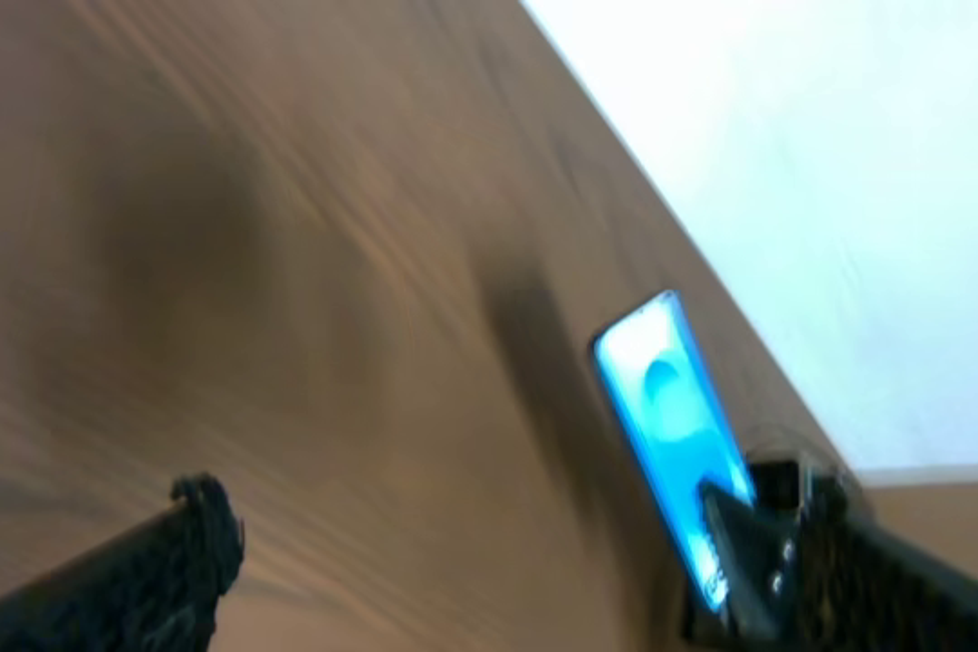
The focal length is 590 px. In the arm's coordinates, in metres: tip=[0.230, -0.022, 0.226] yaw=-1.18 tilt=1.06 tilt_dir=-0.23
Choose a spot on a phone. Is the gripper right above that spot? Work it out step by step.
Phone: at (645, 352)
Spot straight below the gripper: (114, 525)
Error right in the picture: about 0.207 m
Error up in the picture: about 0.096 m
Picture right, in the arm's axes = (cos(yaw), sin(yaw)) = (cos(-1.18), sin(-1.18)) = (0.381, -0.925)
Picture up, in the arm's axes = (-sin(yaw), cos(yaw)) = (0.925, 0.381)
Move = error right * picture right + error up * picture up = 0.207 * (0.381, -0.925) + 0.096 * (0.925, 0.381) = (0.168, -0.155) m
New position = tip + move = (0.230, -0.022) + (0.168, -0.155) = (0.398, -0.177) m
Length of the move = sqrt(0.168^2 + (-0.155)^2) = 0.229 m
Lined up (within 0.02 m)? 0.229 >= 0.02, so no
